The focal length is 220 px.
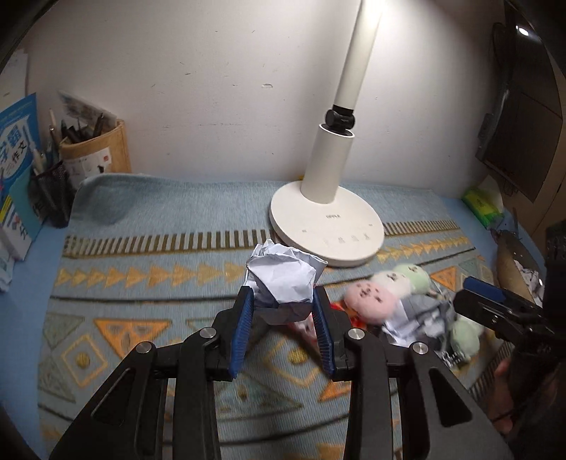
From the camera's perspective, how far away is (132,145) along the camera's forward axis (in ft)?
0.744

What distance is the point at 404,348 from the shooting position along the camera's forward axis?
6.8cm

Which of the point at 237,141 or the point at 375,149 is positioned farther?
the point at 375,149

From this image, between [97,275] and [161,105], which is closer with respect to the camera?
[97,275]

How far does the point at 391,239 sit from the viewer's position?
11.10 inches

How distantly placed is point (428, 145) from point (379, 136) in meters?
0.135

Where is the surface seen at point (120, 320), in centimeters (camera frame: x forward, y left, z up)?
(14.5, 14.3, -7.5)

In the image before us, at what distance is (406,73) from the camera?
22.5cm

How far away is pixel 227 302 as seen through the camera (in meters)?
0.183

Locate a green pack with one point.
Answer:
(483, 207)

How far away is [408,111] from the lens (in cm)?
27.7

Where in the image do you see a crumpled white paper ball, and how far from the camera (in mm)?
(283,280), 109 mm

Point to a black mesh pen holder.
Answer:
[50,195]

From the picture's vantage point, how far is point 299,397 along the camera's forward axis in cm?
13.3

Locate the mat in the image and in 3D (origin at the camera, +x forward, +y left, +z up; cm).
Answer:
(159, 219), at (23.7, 14.9, 2.0)

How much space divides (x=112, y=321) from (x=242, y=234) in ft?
0.555

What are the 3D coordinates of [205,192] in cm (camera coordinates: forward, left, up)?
(28.6, 10.4, 6.1)

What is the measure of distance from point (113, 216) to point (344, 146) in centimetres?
29.5

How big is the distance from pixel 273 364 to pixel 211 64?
12.54 inches

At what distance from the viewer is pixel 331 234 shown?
0.245 metres

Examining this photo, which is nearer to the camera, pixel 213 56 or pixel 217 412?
pixel 217 412
